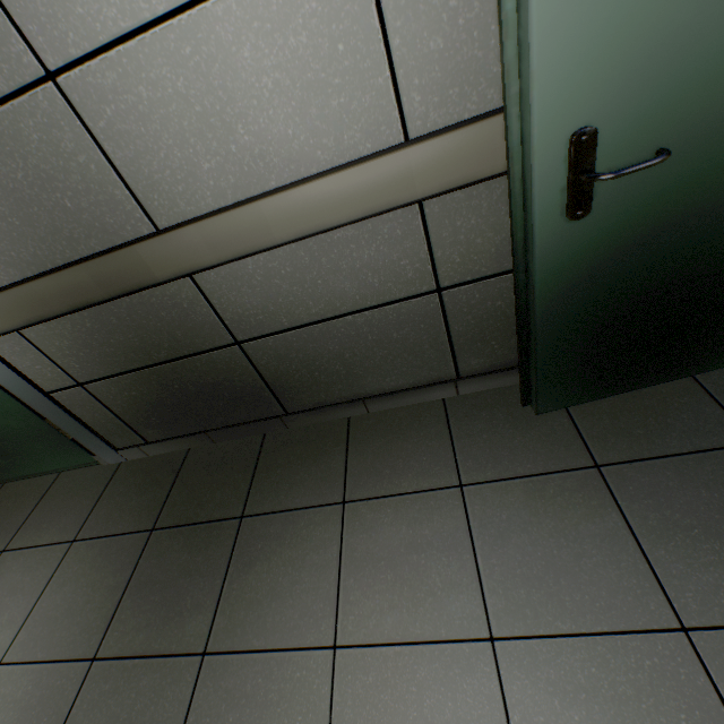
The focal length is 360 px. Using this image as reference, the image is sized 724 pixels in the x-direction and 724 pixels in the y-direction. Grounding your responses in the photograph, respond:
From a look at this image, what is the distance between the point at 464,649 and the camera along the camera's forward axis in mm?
1080

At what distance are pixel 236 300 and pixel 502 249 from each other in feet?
3.47

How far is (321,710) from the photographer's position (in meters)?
1.08

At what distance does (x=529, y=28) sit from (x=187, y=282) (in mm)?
1308

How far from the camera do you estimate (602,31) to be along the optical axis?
766 mm

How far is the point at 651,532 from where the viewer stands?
1.15 meters

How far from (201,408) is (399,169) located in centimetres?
153

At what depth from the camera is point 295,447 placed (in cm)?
189

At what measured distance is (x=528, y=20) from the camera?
748 mm

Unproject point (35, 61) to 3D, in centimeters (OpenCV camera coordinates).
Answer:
(-90, -83, 100)

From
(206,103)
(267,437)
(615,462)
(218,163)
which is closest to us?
(206,103)

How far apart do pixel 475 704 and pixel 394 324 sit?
4.09 feet

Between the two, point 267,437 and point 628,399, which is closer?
point 628,399

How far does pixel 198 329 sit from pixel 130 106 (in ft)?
2.65

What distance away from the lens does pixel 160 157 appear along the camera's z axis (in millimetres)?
1152

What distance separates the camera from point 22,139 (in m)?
1.13

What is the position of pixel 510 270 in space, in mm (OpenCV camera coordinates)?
(567, -347, 1380)

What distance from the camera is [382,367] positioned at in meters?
1.72

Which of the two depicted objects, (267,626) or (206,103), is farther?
(267,626)

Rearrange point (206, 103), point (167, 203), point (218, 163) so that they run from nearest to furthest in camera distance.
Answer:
point (206, 103)
point (218, 163)
point (167, 203)

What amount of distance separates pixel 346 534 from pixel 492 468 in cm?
65

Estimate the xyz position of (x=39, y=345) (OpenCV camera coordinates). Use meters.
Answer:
(-1.50, -0.08, 1.68)

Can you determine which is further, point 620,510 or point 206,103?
point 620,510
